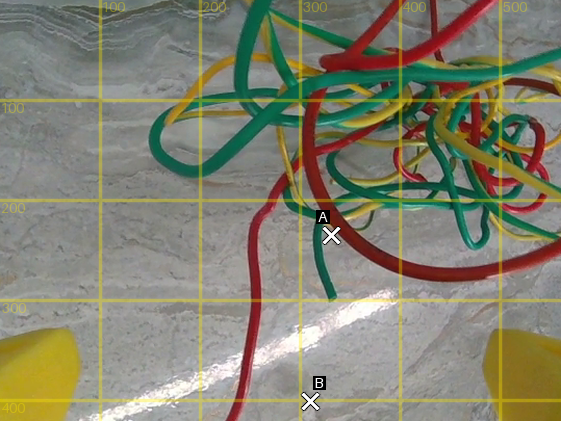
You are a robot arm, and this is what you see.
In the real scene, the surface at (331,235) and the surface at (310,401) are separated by 8.1 centimetres, point to point.
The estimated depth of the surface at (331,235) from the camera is 20.0 centimetres.
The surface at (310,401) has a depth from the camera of 19.9 centimetres.
